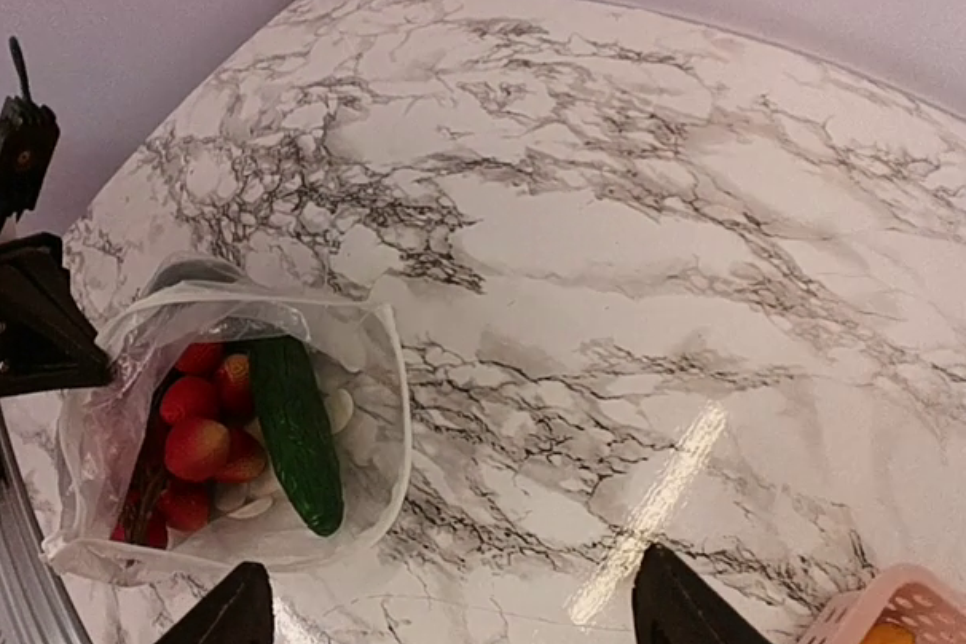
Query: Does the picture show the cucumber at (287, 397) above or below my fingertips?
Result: Above.
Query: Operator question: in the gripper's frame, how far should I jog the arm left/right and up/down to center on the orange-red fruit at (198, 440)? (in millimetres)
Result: 135 millimetres left; 97 millimetres down.
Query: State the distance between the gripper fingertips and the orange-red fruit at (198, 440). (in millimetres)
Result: 229 millimetres.
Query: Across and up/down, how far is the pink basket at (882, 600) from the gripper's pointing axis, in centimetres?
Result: 14.8 centimetres right; 5.5 centimetres down.
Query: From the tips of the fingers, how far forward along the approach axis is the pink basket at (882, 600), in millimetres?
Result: 9 millimetres.
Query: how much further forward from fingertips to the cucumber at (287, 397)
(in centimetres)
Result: 18.7 centimetres.
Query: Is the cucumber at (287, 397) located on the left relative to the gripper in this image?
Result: Yes.
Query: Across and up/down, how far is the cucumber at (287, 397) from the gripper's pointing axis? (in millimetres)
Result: 87 millimetres left; 86 millimetres down.
